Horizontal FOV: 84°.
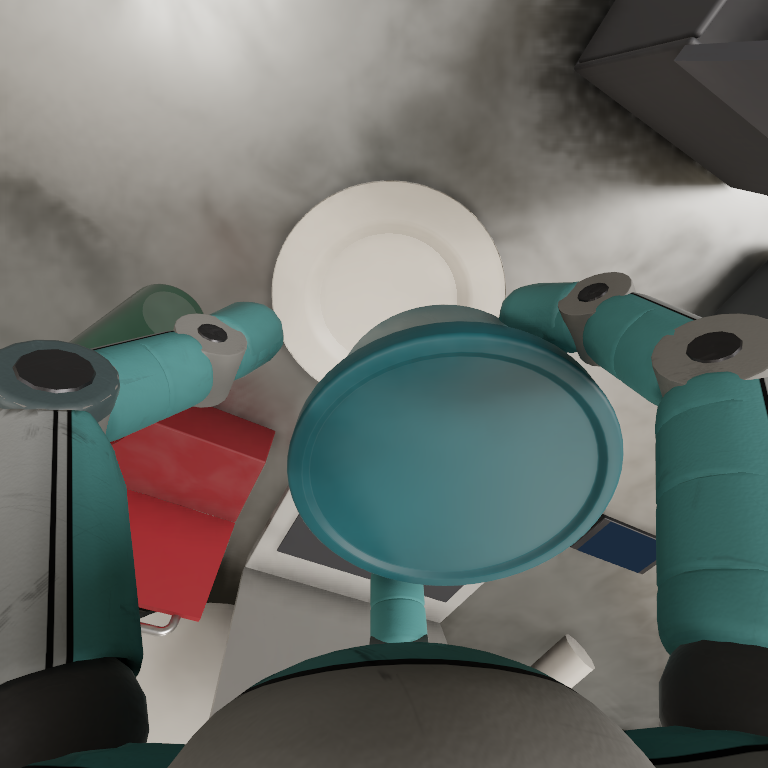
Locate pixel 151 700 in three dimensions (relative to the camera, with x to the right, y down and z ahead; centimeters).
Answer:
(-23.7, 32.3, 43.7)

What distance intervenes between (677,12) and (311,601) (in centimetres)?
62.3

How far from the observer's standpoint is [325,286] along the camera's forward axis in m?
0.368

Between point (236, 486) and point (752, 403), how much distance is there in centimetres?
43.2

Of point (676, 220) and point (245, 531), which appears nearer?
point (676, 220)

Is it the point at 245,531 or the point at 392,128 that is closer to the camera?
the point at 392,128

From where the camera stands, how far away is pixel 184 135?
0.312 metres

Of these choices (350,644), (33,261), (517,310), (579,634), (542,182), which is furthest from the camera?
(579,634)

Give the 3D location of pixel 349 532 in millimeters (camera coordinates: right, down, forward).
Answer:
(-12, 52, 150)

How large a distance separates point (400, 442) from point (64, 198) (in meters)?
0.365

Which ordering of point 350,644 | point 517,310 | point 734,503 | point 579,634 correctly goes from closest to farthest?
point 734,503 → point 517,310 → point 350,644 → point 579,634

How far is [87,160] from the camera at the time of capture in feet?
1.050

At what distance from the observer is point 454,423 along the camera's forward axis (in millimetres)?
125

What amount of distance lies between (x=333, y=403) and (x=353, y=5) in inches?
11.47

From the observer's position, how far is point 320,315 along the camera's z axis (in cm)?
38.1

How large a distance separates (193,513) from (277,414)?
137mm

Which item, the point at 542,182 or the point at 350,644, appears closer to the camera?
the point at 542,182

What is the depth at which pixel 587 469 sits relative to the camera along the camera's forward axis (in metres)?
0.133

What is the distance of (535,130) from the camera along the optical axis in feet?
1.022

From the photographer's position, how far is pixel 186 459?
415 millimetres

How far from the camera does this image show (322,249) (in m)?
0.343

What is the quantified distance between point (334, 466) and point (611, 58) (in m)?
0.278

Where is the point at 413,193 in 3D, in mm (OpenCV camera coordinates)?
(22, -143, 320)
